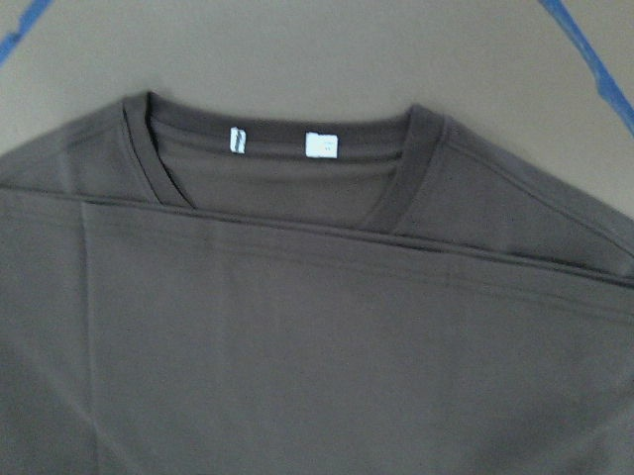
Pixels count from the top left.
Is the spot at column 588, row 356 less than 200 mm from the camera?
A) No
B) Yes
A) No
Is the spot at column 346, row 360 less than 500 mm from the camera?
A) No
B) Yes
B) Yes
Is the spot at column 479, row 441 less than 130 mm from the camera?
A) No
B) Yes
A) No
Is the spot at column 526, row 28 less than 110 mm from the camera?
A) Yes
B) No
B) No
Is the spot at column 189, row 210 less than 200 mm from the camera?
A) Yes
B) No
B) No
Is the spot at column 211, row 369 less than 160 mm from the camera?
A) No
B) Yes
A) No
